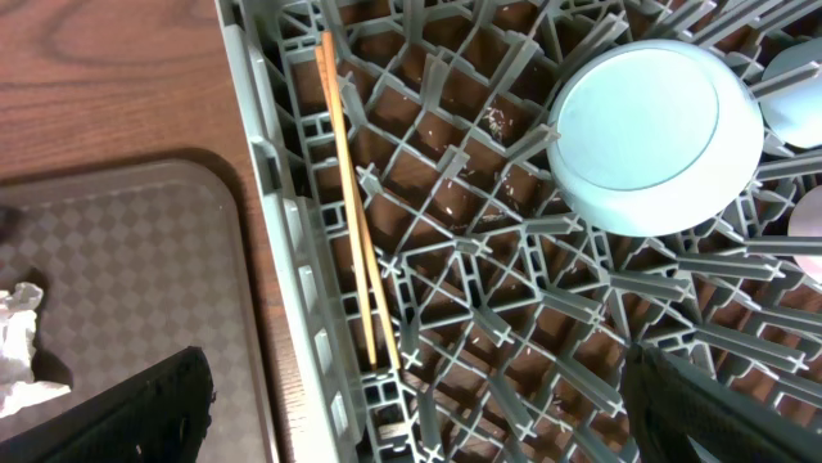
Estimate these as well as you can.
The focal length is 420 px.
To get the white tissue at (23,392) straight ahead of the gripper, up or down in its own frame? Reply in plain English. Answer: In the tool frame, pointing straight at the white tissue at (23,392) requires the gripper to move down.
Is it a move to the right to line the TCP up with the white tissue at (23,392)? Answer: No
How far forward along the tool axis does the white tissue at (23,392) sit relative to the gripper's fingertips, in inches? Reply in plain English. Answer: The forward distance from the fingertips along the tool axis to the white tissue at (23,392) is 5.9 in.
